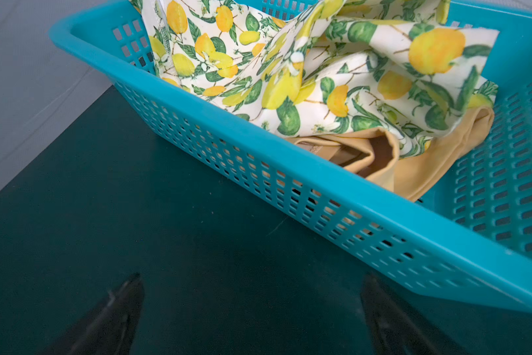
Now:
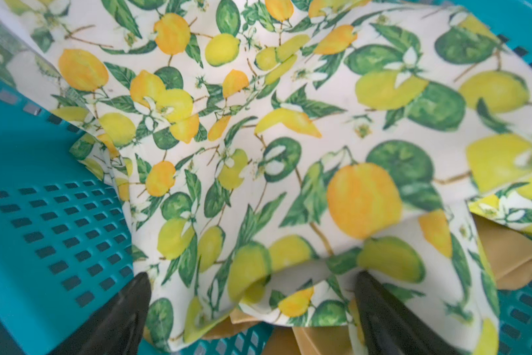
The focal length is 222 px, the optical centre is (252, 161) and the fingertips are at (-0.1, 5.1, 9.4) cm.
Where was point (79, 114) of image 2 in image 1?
[161, 50]
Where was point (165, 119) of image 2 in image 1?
[215, 66]
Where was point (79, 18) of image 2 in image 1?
out of view
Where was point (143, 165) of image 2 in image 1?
[198, 89]
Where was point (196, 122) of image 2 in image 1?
[235, 68]
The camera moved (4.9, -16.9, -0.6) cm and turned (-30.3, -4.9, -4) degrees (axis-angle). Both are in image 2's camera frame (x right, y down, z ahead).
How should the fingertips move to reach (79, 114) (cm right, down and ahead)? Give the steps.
Same point in image 1: (161, 50)
Lens distortion: small
With the camera's turn undone = (161, 50) rotated by (30.3, 4.9, 4) degrees = (152, -178)
Shift in y = -178 - 114 = -292 px
Pixels from centre = -178 - 161 = -339 px
Depth = (focal length × move down - pixels from centre × move ahead) / shift = (222 × (-16.9) - (-339) × (-0.6)) / (-292) = (-3751.8 - 203.4) / (-292) = -3955.2 / (-292) = 13.5 cm
Right of the camera ≈ -10.5 cm
Down from the camera ≈ -2.7 cm
Offset = (right, down, depth) - fingertips = (-10.5, -2.7, 13.5) - (-0.1, 5.1, 9.4) = (-10.4, -7.8, 4.1) cm
Would closing now pinch that exact spot? no
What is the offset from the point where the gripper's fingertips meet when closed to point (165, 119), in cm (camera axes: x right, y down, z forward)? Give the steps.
Same point in image 1: (215, 66)
Lens distortion: small
With the camera's turn undone = (215, 66) rotated by (30.3, 4.9, 4) degrees = (236, -139)
Shift in y = -139 - 119 = -258 px
Pixels from centre = -139 - 161 = -300 px
Depth = (focal length × move down - pixels from centre × move ahead) / shift = (222 × (-16.9) - (-300) × (-0.6)) / (-258) = (-3751.8 - 180) / (-258) = -3931.8 / (-258) = 15.2 cm
Right of the camera ≈ -5.9 cm
Down from the camera ≈ -2.7 cm
Offset = (right, down, depth) - fingertips = (-5.9, -2.7, 15.2) - (-0.1, 5.1, 9.4) = (-5.8, -7.8, 5.8) cm
Would closing now pinch that exact spot? no
